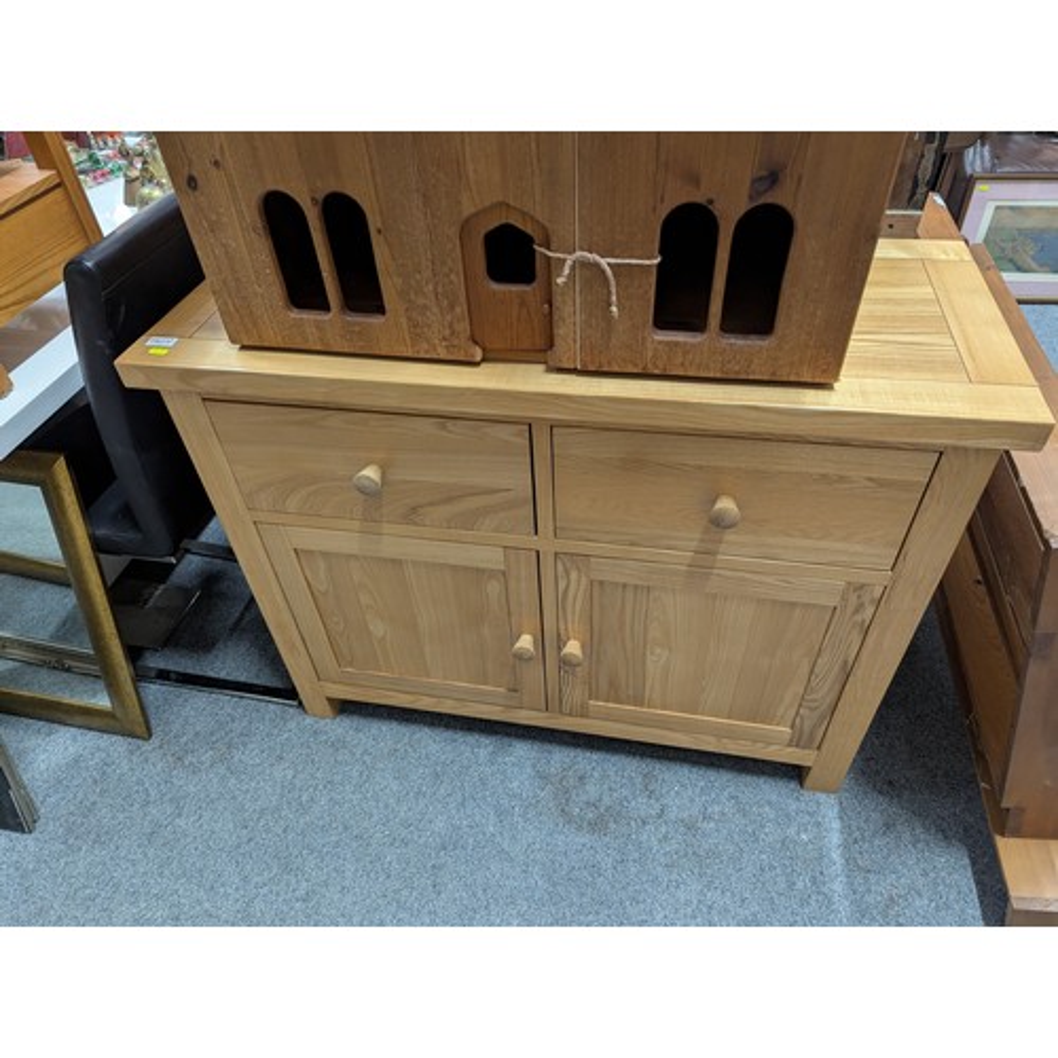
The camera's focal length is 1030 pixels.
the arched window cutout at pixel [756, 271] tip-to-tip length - 0.16 m
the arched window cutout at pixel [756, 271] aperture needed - 0.07 m
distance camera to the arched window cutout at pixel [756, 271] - 1.24 m
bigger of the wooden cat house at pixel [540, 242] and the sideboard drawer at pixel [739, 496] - the wooden cat house
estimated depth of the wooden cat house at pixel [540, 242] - 1.10 m
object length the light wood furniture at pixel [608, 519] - 1.06 m
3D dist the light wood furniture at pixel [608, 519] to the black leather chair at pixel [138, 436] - 0.72 m
